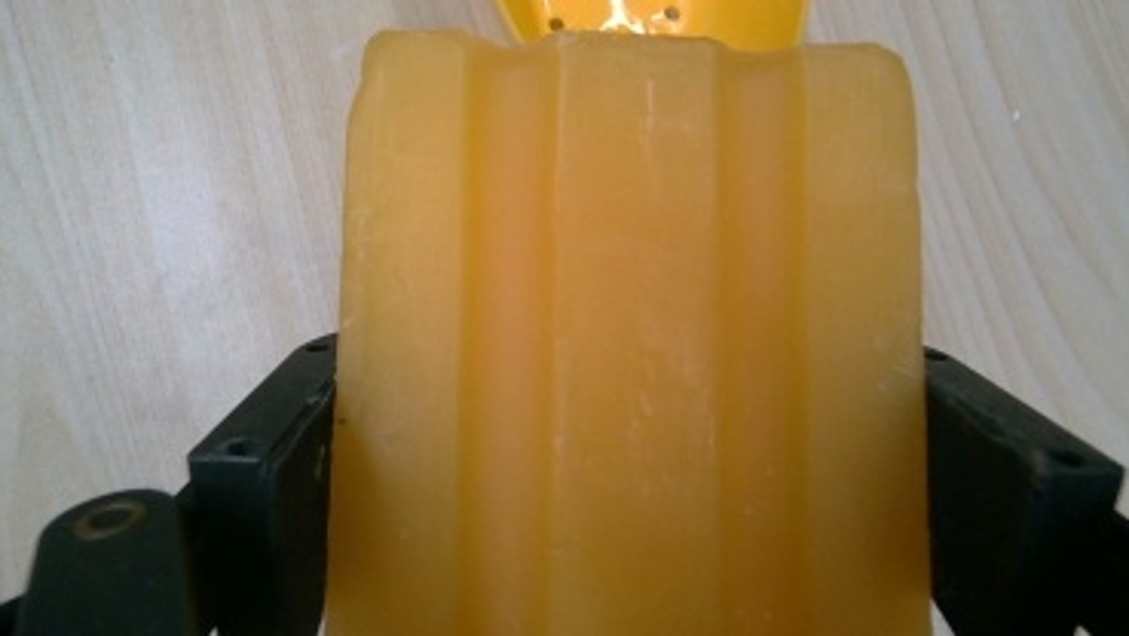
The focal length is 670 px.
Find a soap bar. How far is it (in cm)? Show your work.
Location: (631, 463)
Endpoints: (341, 359), (922, 359)
Size in pixels = 922 - 341 = 581 px
Physical size ≈ 6.7 cm
Depth = focal length × physical size / size in pixels = 670 × 6.7 / 581 = 7.7 cm
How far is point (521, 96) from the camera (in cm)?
7.8
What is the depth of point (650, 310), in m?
0.074
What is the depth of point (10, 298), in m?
0.175
